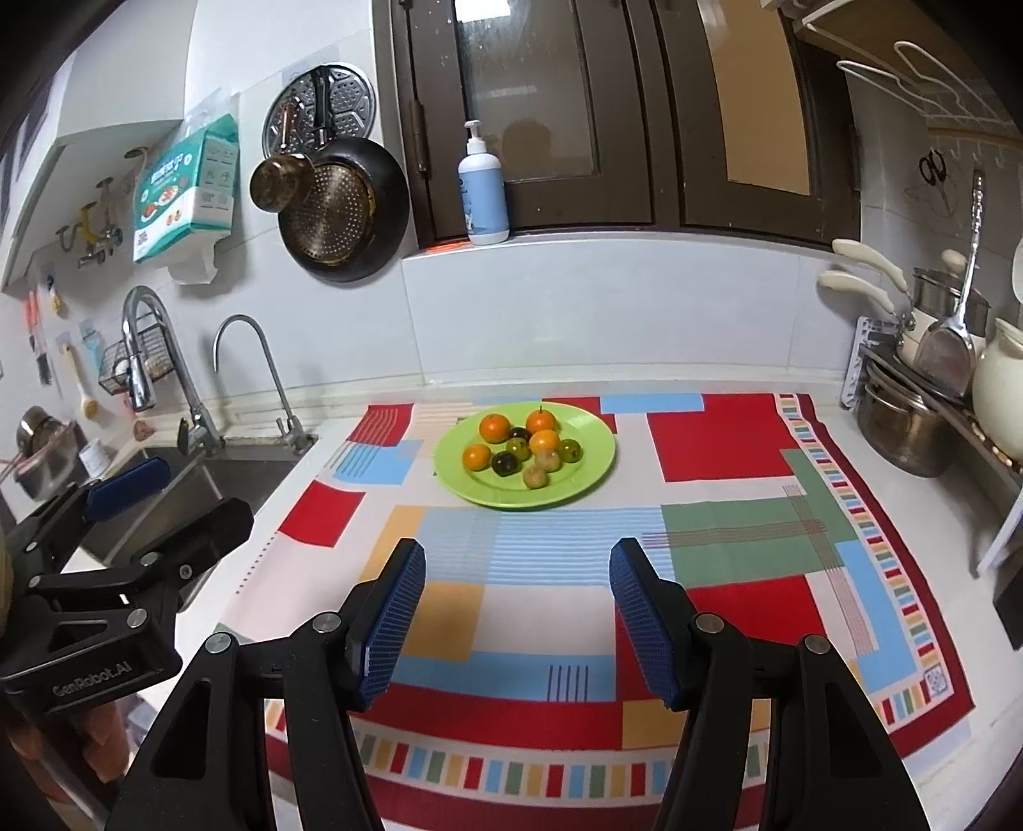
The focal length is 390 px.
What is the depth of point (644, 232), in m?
0.49
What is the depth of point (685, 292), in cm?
48.5
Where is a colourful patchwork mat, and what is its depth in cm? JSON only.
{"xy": [543, 574], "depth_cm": 33.4}
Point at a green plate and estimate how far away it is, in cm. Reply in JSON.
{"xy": [591, 462], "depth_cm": 44.6}
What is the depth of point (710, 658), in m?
0.06
